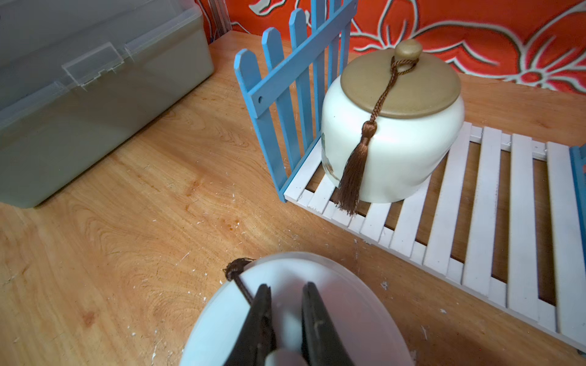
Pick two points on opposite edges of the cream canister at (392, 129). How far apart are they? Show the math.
Physical span ≈ 14.4 cm
Edges: (371, 52), (411, 195)
Span in the image = √((411 - 371)² + (195 - 52)²) = 148 px
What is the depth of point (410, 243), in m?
0.210
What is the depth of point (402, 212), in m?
0.228
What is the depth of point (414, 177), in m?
0.192
